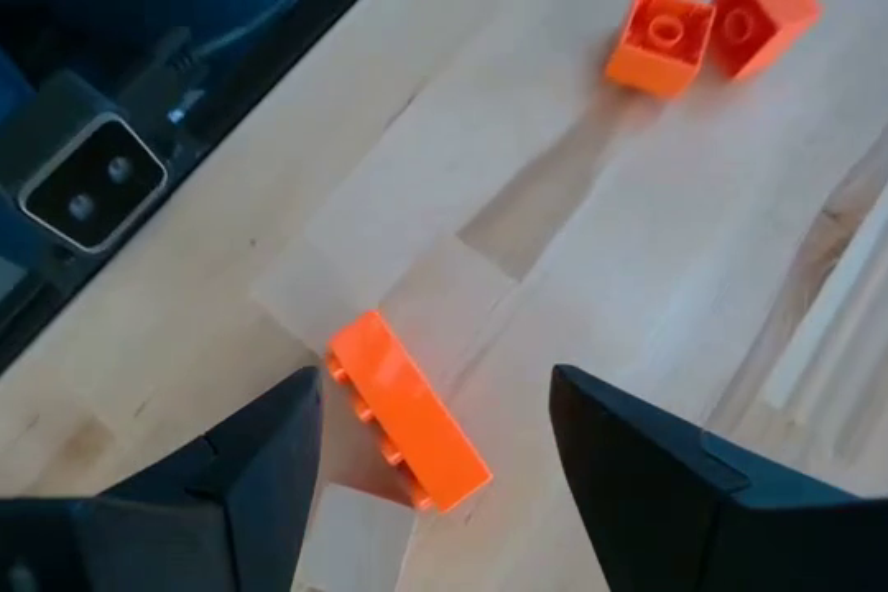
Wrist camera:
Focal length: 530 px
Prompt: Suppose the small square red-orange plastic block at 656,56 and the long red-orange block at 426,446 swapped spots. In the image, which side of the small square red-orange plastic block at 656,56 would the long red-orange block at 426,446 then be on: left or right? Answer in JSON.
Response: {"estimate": "right"}

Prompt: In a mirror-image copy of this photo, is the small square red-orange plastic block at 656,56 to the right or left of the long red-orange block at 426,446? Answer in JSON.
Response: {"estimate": "left"}

